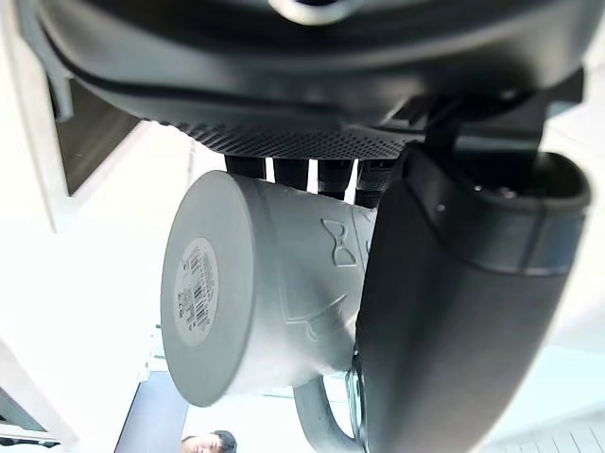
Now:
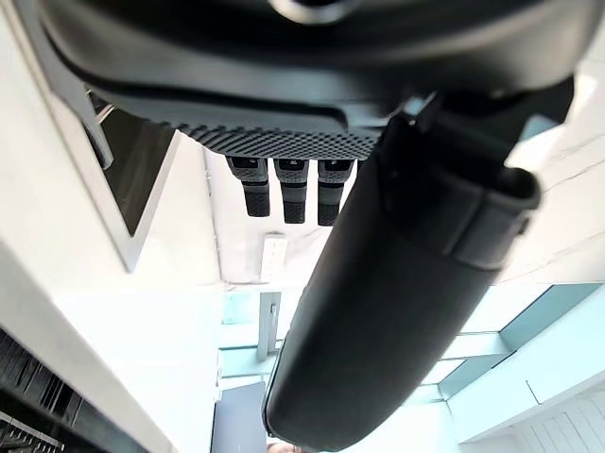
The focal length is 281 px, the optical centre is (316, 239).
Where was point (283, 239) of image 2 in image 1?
hidden
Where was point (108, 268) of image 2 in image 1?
[33, 223]
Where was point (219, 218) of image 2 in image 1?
hidden
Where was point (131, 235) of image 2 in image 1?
[70, 194]
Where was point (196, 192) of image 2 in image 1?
[168, 166]
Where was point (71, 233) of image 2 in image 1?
out of view
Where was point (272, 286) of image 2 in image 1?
hidden
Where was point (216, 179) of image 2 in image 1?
[196, 158]
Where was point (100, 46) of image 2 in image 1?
on the gripper
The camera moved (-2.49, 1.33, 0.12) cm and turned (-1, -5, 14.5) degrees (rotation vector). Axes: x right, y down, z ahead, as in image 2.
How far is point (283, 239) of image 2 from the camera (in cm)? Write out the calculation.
Same point in image 1: hidden, so can't triangulate
Estimated depth ≈ 92.1 cm
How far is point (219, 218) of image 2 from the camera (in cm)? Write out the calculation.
Same point in image 1: hidden, so can't triangulate
Estimated depth ≈ 83.2 cm
